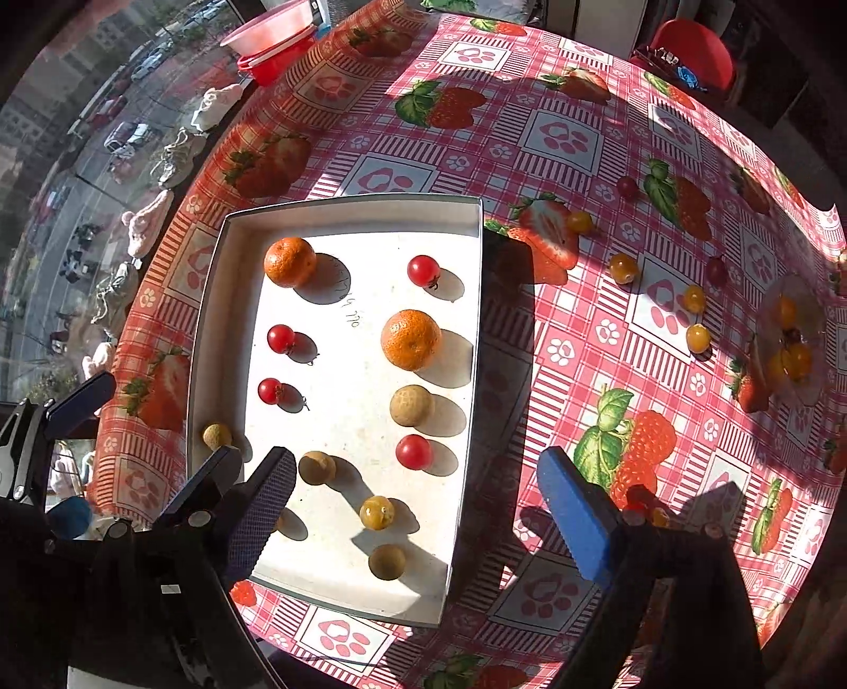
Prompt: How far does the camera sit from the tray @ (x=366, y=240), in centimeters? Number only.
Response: 23.4

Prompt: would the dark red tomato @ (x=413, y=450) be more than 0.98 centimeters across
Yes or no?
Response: Yes.

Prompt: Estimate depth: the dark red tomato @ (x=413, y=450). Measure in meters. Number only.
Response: 0.195

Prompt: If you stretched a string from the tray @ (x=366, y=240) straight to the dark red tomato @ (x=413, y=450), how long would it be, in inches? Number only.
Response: 6.2

